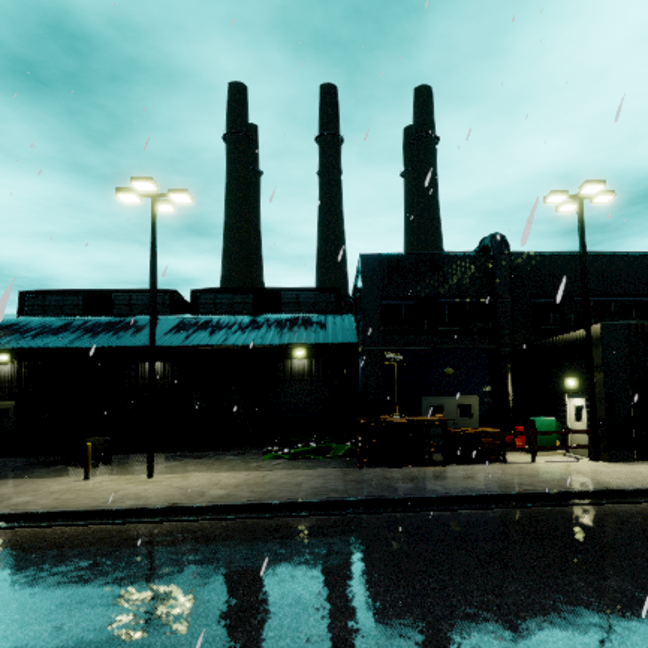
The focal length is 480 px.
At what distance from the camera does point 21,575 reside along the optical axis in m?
8.14

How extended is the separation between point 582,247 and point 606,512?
10.3 meters

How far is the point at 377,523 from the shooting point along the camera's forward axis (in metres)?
10.3

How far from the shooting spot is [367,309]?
24822 mm

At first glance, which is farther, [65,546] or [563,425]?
[563,425]

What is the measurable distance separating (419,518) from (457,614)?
4.83 metres

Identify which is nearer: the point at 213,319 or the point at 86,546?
the point at 86,546

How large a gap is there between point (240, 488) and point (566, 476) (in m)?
9.68

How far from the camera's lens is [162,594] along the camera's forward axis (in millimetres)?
6990

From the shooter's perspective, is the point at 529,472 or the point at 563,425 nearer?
the point at 529,472

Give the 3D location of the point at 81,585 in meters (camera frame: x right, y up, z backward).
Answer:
(-3.73, -4.11, -7.52)

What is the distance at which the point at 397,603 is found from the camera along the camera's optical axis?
20.4ft

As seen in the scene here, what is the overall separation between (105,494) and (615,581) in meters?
12.6

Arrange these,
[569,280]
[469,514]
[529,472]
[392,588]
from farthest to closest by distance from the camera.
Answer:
[569,280] > [529,472] > [469,514] > [392,588]

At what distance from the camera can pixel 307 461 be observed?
20.0 meters

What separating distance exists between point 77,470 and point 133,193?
11.1 m

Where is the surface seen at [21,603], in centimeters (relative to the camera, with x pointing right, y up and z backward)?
(-428, -403, -695)

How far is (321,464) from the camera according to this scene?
18957mm

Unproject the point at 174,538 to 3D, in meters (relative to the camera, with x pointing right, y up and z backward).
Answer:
(-3.06, -4.48, -9.92)

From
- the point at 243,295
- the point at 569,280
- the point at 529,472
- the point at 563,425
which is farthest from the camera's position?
the point at 243,295

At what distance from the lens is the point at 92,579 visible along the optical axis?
7.75 metres

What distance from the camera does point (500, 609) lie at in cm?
586

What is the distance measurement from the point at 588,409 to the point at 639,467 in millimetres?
3188
